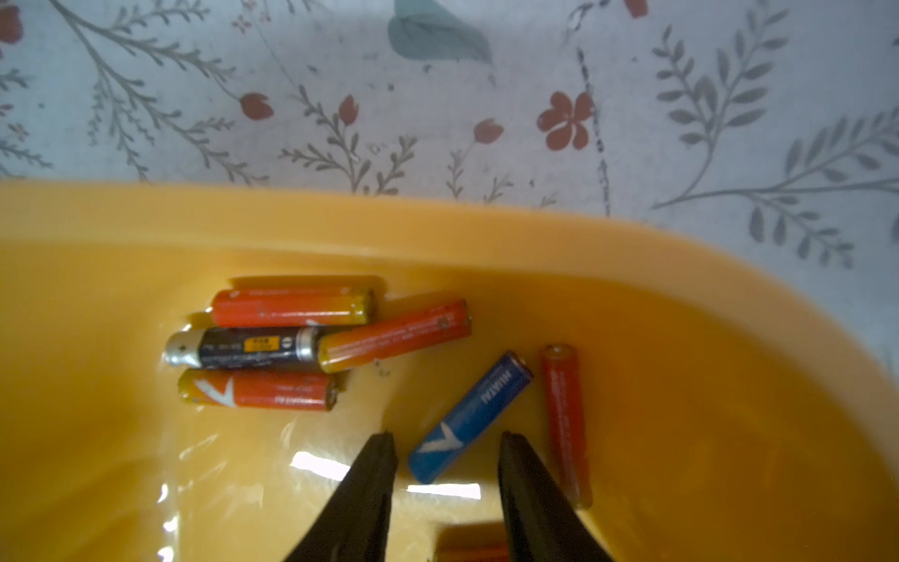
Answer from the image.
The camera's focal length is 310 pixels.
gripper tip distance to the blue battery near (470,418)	0.013 meters
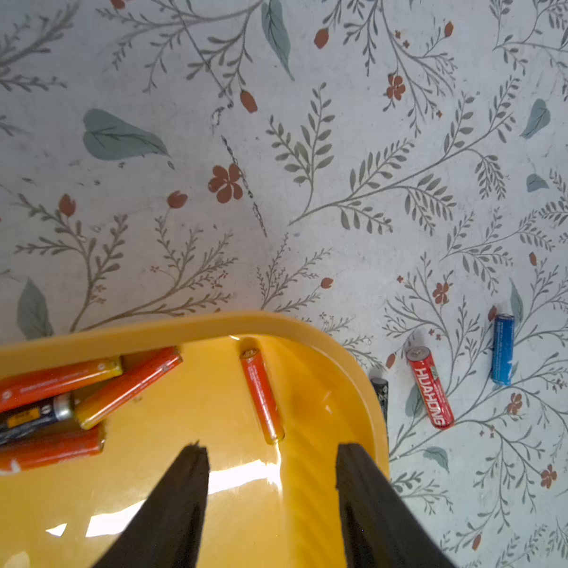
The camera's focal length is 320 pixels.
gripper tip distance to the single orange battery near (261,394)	0.058 meters
